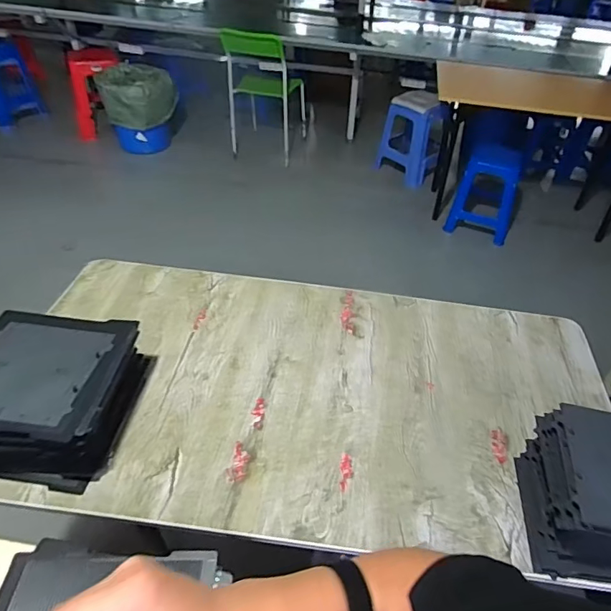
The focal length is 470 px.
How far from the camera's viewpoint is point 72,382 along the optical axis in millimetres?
739

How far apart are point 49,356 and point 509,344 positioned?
2.837 ft

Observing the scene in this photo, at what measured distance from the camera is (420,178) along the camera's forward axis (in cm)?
271.7

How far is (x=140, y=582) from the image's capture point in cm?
27.5

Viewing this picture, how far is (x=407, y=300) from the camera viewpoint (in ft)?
3.486

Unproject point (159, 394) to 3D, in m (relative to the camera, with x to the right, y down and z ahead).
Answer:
(-0.258, 0.159, 0.864)

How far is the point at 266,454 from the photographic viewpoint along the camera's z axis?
782 millimetres

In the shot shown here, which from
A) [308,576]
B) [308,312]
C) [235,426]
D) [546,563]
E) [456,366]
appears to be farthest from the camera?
[308,312]

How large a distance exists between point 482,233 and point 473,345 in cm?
167.1

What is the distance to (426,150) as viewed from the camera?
2646 mm

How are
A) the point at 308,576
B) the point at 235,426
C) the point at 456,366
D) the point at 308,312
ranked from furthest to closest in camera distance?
the point at 308,312 → the point at 456,366 → the point at 235,426 → the point at 308,576

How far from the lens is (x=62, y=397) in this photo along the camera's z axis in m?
0.720

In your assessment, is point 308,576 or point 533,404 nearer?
point 308,576

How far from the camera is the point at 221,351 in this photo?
941mm

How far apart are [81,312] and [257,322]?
35.6cm

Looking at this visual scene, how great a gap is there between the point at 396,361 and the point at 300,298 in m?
0.263

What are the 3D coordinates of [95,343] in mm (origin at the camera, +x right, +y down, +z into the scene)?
(-335, 61, 788)

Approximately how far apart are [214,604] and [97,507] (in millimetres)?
513

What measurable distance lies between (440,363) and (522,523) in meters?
0.324

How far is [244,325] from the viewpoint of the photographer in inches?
39.06

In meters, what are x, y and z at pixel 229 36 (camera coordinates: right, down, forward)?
(-0.368, -1.336, 2.394)

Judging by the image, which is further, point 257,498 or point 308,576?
point 257,498
